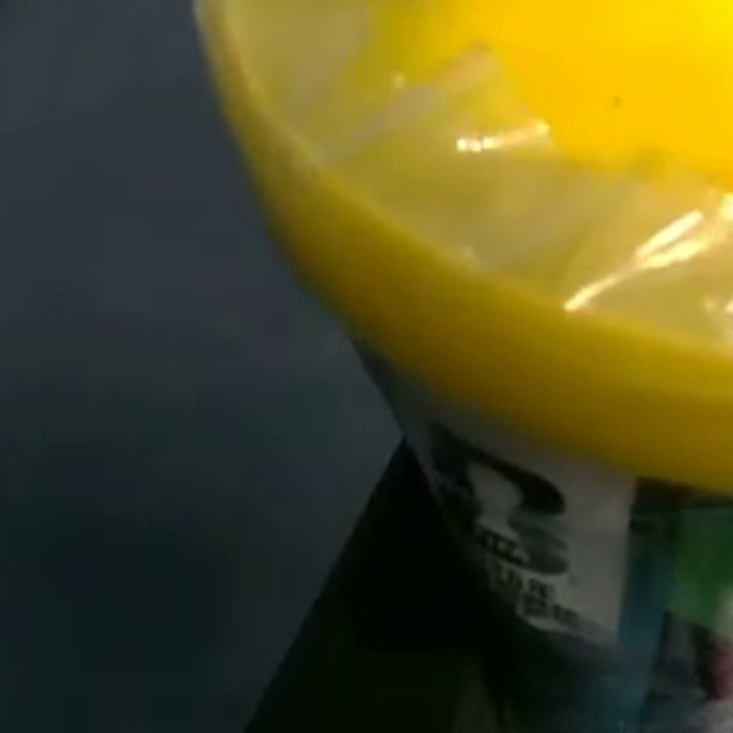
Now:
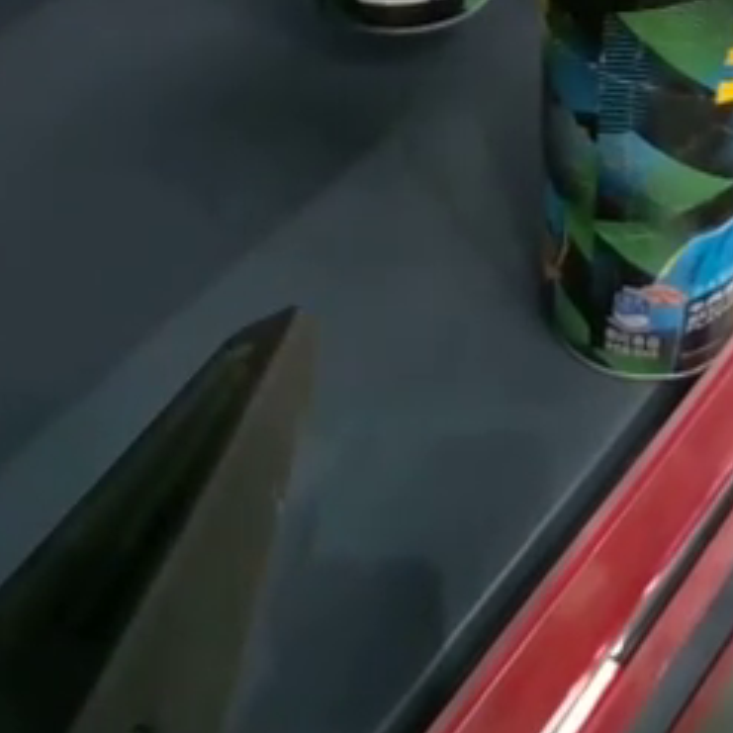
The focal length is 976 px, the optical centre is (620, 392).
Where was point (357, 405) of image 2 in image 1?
out of view
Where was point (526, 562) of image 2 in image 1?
out of view
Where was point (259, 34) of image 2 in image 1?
out of view
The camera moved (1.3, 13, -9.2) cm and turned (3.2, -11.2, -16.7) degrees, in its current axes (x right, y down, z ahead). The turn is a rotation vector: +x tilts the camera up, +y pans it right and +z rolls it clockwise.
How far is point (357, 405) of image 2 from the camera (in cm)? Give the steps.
Same point in image 1: out of view, so can't triangulate
Depth ≈ 29.2 cm
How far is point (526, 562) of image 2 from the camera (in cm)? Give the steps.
Same point in image 1: out of view, so can't triangulate
Depth ≈ 26.8 cm
